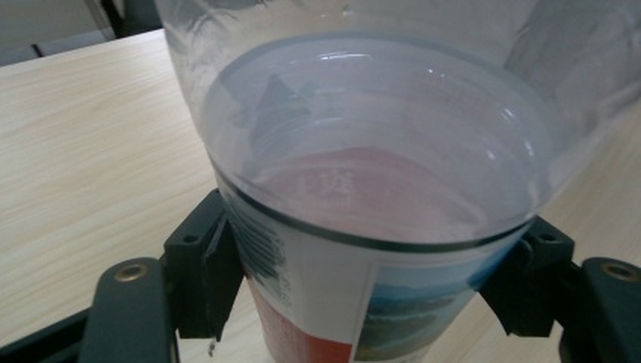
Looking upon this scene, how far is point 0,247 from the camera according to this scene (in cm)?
18.8

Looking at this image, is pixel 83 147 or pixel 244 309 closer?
pixel 244 309

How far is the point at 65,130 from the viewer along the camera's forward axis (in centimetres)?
25.3

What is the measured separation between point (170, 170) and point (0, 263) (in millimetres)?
102

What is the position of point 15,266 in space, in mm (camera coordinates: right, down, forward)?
(-169, 47, 180)

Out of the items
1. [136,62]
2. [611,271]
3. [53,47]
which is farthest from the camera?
[53,47]

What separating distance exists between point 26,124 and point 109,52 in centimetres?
11.6

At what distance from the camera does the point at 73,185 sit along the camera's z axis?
21.8cm

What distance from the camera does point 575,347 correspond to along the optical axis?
0.225 ft

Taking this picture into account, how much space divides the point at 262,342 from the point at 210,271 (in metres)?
0.104

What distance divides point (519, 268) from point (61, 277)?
0.708ft

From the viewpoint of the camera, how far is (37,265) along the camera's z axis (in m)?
0.181

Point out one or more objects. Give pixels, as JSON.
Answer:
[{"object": "bottle", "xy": [363, 189]}]

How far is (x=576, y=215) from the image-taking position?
217 millimetres

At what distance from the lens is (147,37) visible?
355 millimetres

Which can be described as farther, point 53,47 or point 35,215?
point 53,47

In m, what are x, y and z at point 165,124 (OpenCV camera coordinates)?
(-0.123, -0.045, 0.260)

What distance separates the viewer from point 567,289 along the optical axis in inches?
2.85
